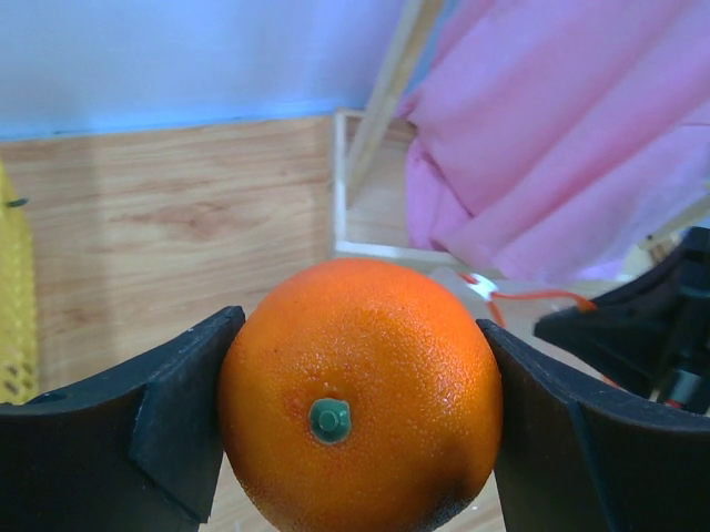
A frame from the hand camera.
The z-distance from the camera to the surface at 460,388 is 9.9 cm.
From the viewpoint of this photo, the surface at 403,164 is 65.9 cm away.
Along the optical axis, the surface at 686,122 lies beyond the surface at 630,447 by 21.4 cm.
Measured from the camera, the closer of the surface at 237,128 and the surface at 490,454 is the surface at 490,454.
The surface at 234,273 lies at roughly 51.2 cm from the camera.
